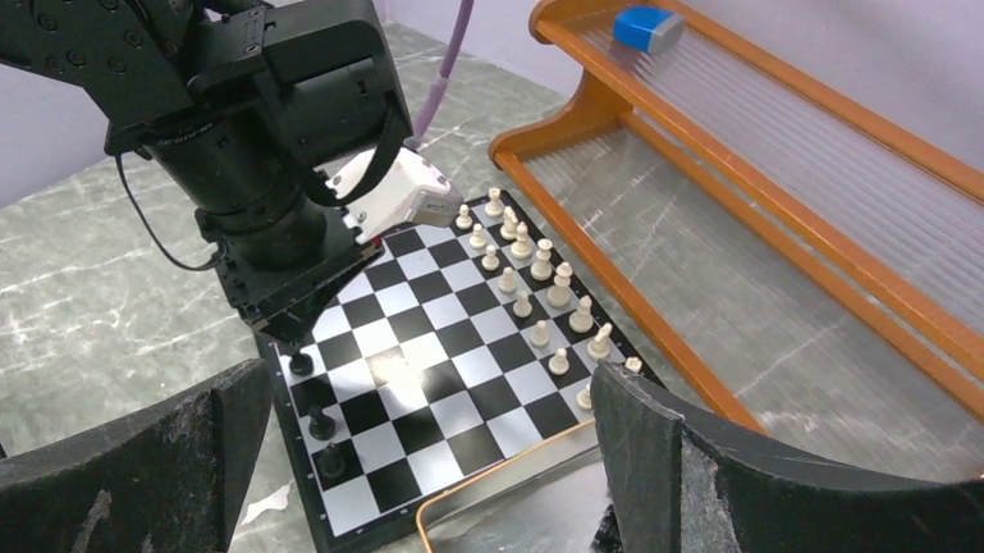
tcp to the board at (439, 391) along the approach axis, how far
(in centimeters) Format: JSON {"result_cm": 14.8}
